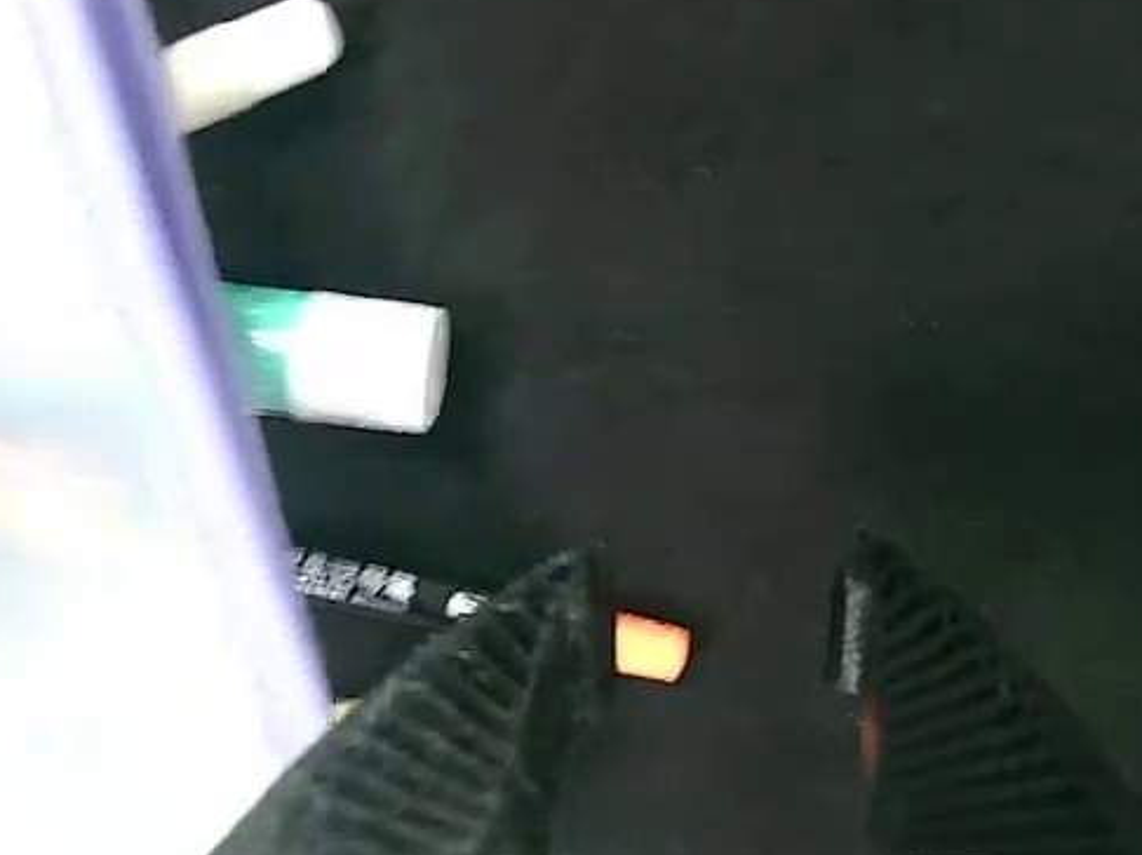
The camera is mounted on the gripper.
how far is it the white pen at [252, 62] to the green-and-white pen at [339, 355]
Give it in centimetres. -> 4.9 centimetres
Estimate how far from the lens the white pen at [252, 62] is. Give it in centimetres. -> 17.2 centimetres
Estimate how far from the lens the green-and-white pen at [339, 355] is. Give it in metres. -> 0.176 metres
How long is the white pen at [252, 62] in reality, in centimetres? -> 2.9 centimetres
